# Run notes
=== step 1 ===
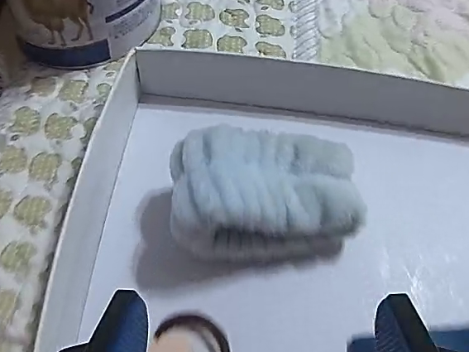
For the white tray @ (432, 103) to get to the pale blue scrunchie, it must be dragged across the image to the left.
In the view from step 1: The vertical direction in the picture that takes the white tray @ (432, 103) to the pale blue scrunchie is down.
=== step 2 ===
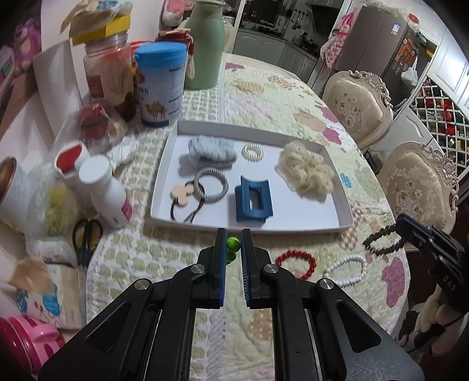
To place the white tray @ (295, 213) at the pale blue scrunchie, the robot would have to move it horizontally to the left in the image.
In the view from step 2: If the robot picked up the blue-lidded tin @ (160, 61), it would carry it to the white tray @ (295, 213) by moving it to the right in the frame.
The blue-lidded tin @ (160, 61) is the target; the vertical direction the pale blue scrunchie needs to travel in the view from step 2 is up.
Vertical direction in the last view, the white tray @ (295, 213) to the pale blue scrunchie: up.
